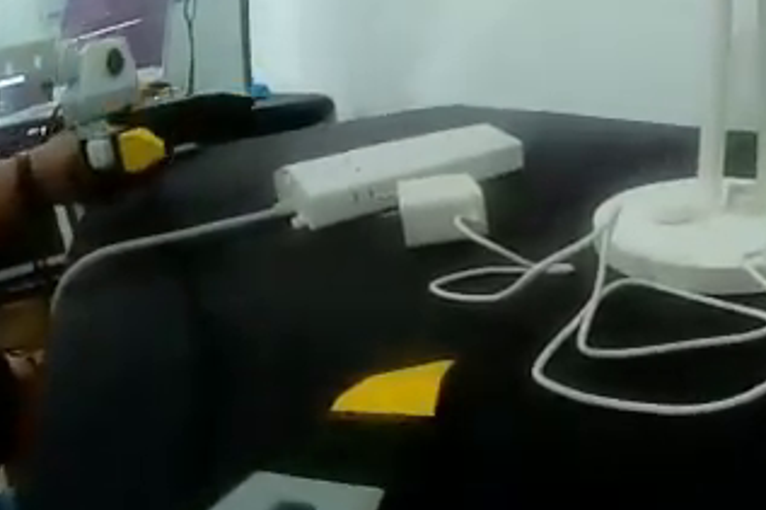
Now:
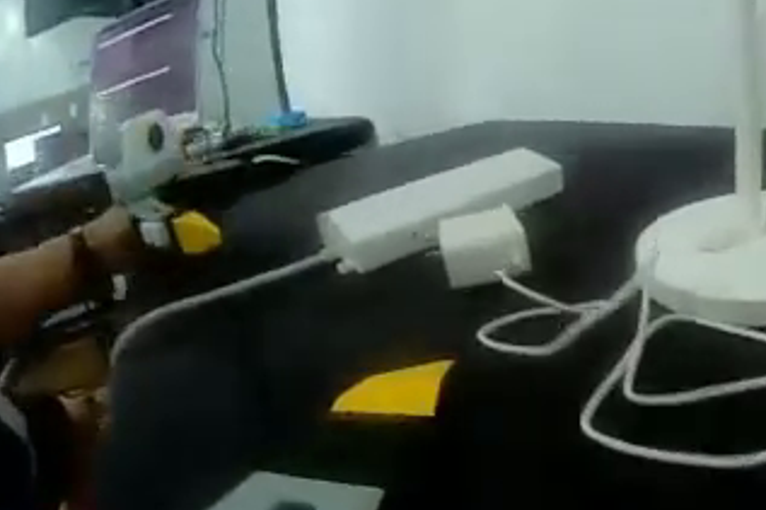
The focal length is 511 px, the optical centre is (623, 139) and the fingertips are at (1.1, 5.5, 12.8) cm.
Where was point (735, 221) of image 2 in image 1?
[695, 200]
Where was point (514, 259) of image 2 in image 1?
[472, 217]
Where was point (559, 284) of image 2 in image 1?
[515, 247]
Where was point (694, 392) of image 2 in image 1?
[648, 348]
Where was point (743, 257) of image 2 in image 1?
[702, 231]
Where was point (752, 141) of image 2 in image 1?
[717, 120]
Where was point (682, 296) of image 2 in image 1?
[639, 261]
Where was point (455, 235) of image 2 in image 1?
[414, 196]
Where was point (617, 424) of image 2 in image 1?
[568, 373]
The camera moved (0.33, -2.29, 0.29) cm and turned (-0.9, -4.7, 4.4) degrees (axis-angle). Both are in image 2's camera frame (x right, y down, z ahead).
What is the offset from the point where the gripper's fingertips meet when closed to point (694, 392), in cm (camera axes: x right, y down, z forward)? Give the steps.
Match in image 1: (648, 348)
Lens distortion: too large to triangulate
Depth ≈ 17.5 cm
Right of the camera ≈ 2.7 cm
Down from the camera ≈ 9.6 cm
From the fingertips = (right, down, depth) - fingertips = (2.7, 9.6, 17.5) - (1.1, 5.5, 12.8) = (1.6, 4.1, 4.7) cm
Would the fingertips close on that exact spot? no
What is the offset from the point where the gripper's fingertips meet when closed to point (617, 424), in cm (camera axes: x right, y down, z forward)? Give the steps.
Match in image 1: (568, 373)
Lens distortion: too large to triangulate
Depth ≈ 16.5 cm
Right of the camera ≈ -0.2 cm
Down from the camera ≈ 10.3 cm
From the fingertips = (right, down, depth) - fingertips = (-0.2, 10.3, 16.5) - (1.1, 5.5, 12.8) = (-1.3, 4.8, 3.7) cm
Would the fingertips close on that exact spot? no
